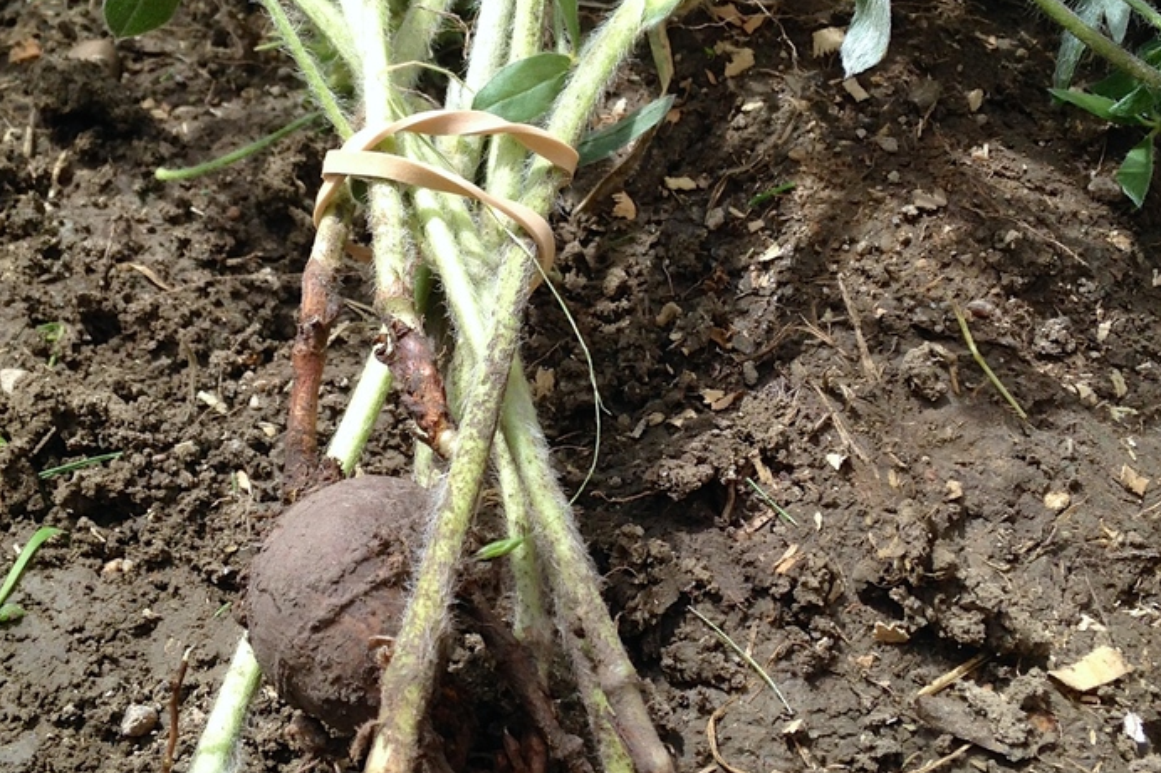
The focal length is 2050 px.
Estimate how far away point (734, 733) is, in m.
0.324
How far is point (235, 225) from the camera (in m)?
0.401
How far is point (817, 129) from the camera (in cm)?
37.8
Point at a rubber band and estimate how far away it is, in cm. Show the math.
Location: (445, 176)
Edges: (324, 155), (571, 175)
Span in pixels = √((571 − 324)² + (175 − 155)²) = 248 px
Real span ≈ 3.8 cm
Depth = focal length × real span / span in pixels = 2050 × 3.8 / 248 = 31.4 cm
